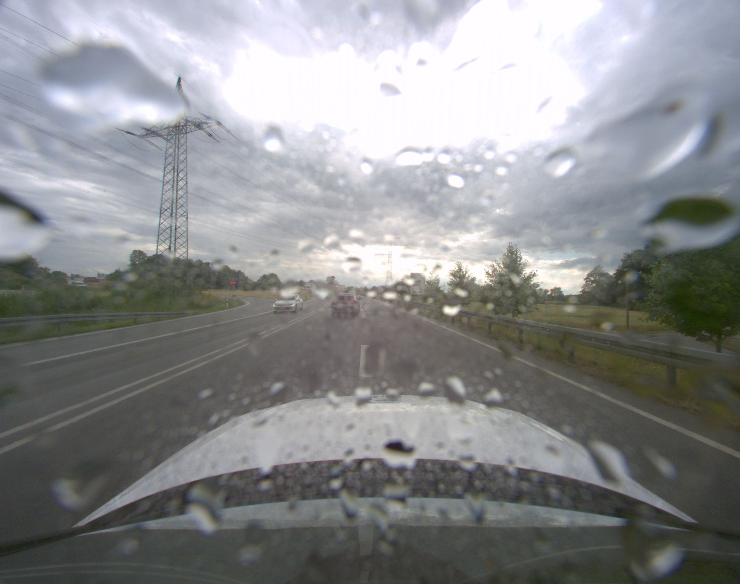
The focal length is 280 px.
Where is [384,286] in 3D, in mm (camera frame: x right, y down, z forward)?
(995, -420, 29648)

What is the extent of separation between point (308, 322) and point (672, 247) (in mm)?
14385

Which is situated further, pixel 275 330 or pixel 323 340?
pixel 275 330

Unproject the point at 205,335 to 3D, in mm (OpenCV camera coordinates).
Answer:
(-6384, 1681, 10394)

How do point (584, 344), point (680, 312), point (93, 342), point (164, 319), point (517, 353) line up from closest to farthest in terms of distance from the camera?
point (584, 344) → point (517, 353) → point (680, 312) → point (93, 342) → point (164, 319)

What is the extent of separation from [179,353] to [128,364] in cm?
102

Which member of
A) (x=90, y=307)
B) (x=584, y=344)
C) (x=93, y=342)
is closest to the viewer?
(x=584, y=344)

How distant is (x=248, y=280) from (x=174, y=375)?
3618cm

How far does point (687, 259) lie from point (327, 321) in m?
14.5

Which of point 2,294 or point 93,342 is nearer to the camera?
point 93,342

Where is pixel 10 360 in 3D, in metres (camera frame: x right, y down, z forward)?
(-9.10, 1.73, 6.91)

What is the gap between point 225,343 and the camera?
8675 mm

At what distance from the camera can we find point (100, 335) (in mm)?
11193

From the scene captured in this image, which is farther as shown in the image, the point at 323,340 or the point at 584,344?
the point at 323,340

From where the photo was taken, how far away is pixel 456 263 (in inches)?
1146

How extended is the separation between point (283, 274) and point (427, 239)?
23.4 m

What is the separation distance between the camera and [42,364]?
6.27 metres

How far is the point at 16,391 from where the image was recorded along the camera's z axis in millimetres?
4518

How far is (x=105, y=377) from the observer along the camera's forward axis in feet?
17.6

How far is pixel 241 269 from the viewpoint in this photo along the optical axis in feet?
128

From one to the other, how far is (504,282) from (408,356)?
1338 cm

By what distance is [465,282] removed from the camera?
2812 centimetres

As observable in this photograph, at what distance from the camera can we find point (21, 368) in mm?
5958
